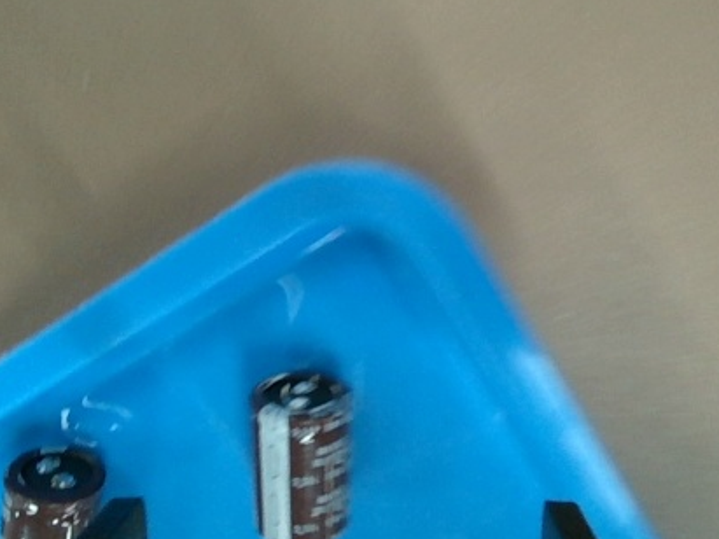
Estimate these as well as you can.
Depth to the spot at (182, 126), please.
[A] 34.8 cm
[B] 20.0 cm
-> [B]
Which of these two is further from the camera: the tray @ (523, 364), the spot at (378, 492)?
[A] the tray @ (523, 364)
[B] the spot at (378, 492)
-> [B]
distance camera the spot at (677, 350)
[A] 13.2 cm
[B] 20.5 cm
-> [B]
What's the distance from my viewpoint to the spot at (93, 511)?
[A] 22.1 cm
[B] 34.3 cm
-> [A]
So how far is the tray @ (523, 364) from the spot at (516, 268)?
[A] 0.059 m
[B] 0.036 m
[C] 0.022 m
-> [B]
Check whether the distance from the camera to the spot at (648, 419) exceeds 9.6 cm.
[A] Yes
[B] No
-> [A]
